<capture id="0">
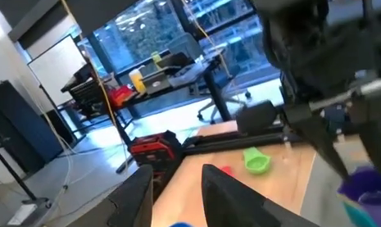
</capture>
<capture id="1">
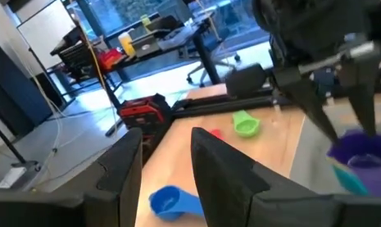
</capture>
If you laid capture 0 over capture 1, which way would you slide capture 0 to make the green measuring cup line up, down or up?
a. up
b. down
a.
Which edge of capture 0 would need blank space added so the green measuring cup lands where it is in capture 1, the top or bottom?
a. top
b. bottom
b.
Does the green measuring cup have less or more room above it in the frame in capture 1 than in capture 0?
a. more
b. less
b.
